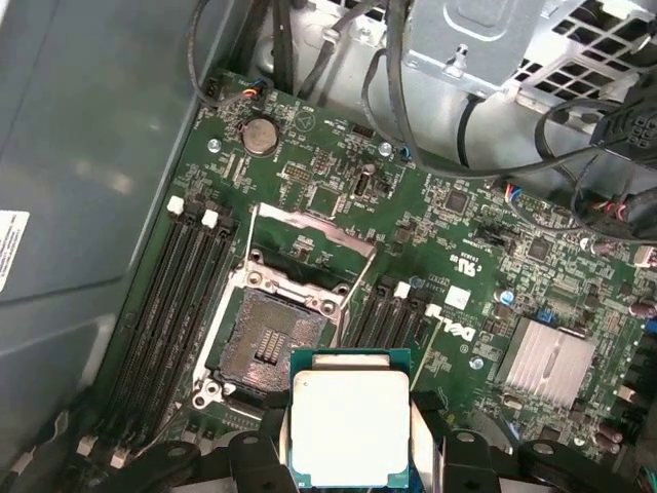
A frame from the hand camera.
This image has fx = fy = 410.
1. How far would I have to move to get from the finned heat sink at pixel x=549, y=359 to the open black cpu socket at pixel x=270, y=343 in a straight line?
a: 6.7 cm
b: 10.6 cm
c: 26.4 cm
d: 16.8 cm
d: 16.8 cm
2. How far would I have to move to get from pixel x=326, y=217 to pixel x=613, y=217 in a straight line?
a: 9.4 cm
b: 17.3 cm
b: 17.3 cm
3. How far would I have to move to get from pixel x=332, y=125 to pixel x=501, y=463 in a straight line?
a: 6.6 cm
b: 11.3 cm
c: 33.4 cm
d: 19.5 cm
d: 19.5 cm
